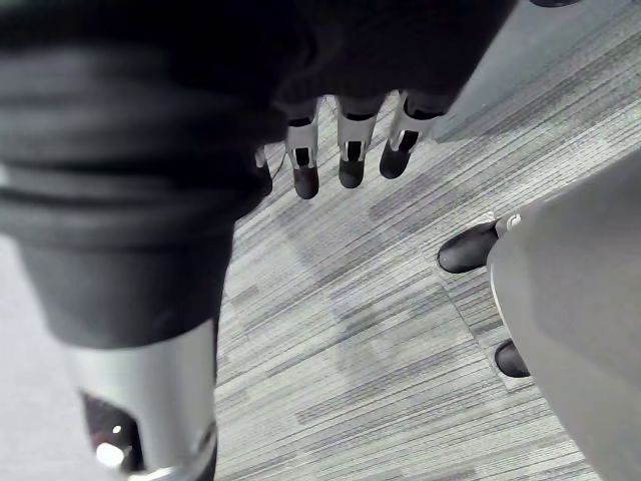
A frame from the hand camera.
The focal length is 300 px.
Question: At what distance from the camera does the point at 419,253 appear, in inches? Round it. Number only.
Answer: 24

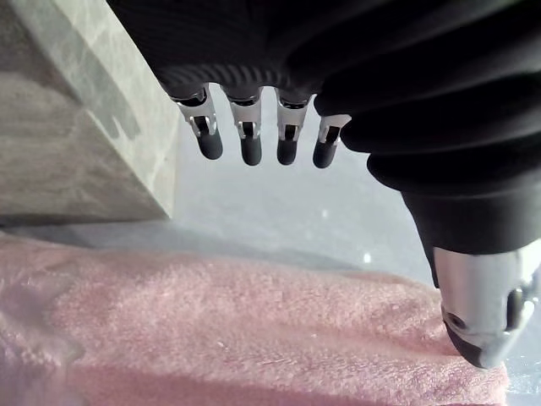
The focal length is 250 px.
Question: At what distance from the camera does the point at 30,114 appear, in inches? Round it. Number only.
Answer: 5

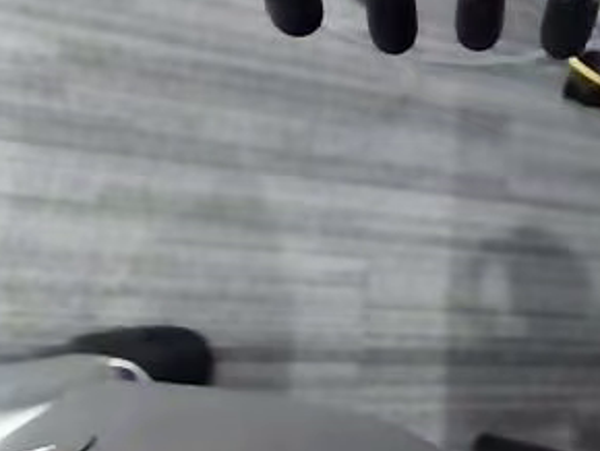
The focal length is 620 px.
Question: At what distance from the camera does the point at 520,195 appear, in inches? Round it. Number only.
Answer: 27

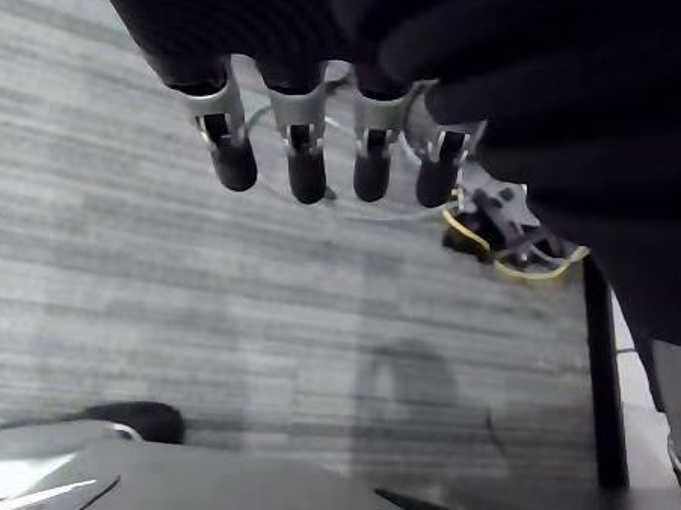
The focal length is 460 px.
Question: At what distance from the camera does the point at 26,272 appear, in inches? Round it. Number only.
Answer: 22

